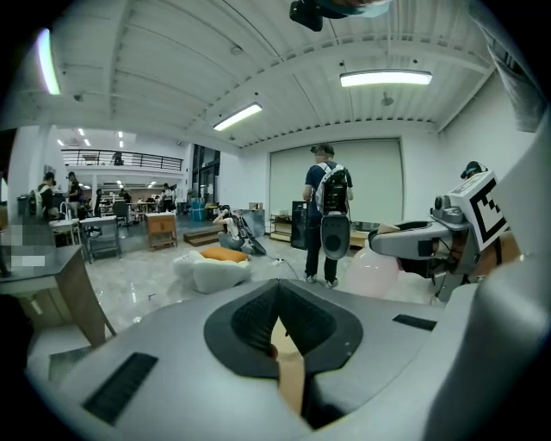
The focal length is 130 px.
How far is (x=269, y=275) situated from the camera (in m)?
1.760

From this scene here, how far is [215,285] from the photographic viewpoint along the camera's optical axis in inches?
47.95

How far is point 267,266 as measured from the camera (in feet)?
6.578

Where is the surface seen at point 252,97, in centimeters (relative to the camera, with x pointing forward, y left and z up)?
(185.9, 42.9, 216.7)

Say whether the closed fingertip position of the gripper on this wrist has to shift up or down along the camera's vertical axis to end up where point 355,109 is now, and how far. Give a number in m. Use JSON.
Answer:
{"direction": "up", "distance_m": 2.239}

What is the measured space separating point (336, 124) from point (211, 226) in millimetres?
4527

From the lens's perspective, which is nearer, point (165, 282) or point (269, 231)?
point (165, 282)

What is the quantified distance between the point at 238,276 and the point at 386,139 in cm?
397.5

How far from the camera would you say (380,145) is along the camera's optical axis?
7.647 feet

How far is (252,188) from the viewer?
418.2 centimetres

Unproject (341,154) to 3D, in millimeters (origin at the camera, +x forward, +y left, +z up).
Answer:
(2861, -1615, 1543)

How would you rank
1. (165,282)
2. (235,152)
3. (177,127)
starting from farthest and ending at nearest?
1. (235,152)
2. (177,127)
3. (165,282)

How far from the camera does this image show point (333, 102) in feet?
6.119

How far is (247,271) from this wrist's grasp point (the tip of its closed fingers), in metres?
1.552

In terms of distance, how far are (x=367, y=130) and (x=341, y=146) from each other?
29.08 inches

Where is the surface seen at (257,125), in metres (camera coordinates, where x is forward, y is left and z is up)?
(2.845, 0.460, 2.282)

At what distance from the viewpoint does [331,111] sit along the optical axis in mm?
2173

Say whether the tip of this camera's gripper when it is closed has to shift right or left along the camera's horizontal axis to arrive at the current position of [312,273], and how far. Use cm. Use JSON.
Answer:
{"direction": "right", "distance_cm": 47.1}

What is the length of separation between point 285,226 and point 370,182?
2.410m

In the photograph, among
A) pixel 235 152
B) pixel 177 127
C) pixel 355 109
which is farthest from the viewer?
pixel 235 152

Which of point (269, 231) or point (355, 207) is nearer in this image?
point (355, 207)

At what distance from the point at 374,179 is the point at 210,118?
3995 millimetres

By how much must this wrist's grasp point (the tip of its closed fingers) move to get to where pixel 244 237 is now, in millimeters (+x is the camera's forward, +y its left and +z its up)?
(2296, 618, -339)

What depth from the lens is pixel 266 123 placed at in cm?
277.5

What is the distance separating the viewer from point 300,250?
2.743 meters

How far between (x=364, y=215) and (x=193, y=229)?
15.107 ft
